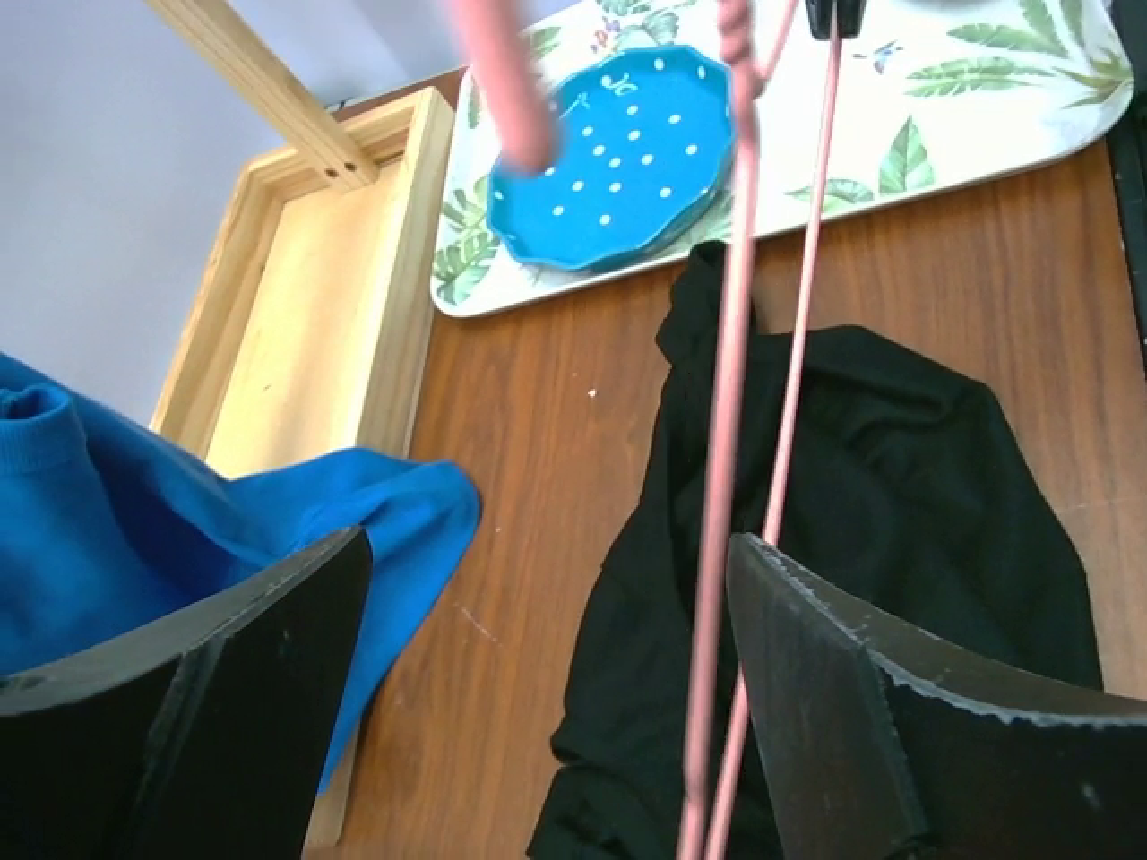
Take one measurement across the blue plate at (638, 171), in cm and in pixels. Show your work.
Actual span ≈ 18.5 cm
Opposite edges: (538, 263), (705, 57)
Span in the image = √((705 - 538)² + (263 - 57)²) = 265 px
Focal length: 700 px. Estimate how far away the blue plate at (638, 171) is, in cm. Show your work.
Distance = focal length · actual span / span in the image = 700 · 18.5 / 265 = 48.9 cm
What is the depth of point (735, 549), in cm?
13.6
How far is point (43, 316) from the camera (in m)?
0.573
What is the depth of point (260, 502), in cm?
43.0
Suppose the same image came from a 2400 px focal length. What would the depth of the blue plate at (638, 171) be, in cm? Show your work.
Distance = focal length · actual span / span in the image = 2400 · 18.5 / 265 = 167.5 cm
